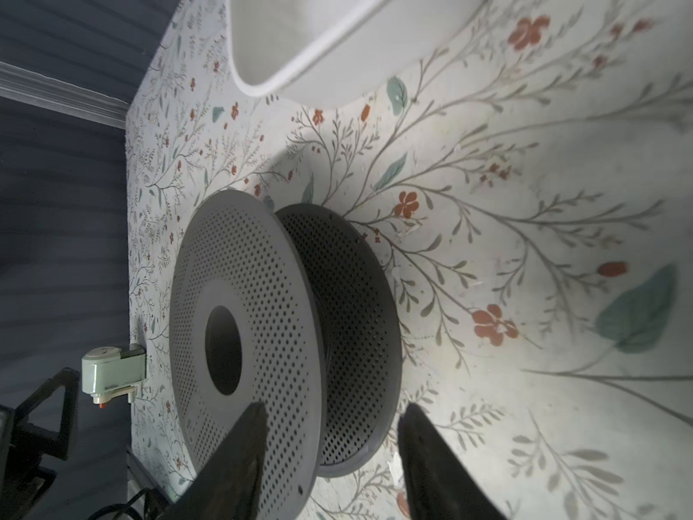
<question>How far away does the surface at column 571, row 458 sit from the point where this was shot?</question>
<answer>0.13 m</answer>
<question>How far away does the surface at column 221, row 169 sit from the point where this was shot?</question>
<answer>0.33 m</answer>
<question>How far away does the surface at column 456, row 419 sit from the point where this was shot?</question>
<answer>0.16 m</answer>
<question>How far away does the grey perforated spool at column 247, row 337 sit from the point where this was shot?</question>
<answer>0.17 m</answer>
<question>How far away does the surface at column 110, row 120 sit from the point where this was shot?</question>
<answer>0.67 m</answer>
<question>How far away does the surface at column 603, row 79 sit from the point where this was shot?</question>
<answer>0.12 m</answer>
